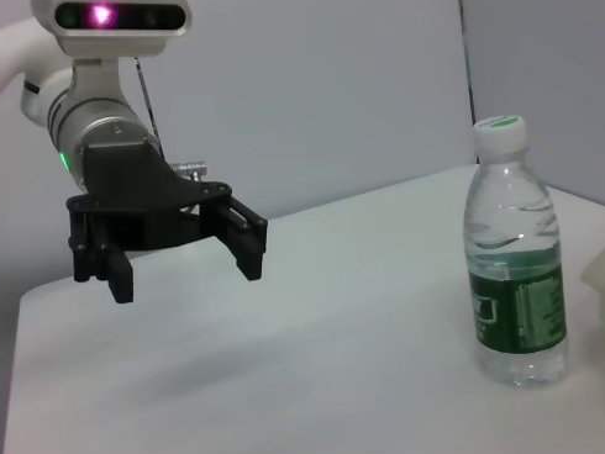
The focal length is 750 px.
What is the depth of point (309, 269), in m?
0.76
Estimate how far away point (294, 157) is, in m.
0.93
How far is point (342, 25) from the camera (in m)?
0.90
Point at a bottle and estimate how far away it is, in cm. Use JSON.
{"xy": [511, 228], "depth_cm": 46.4}
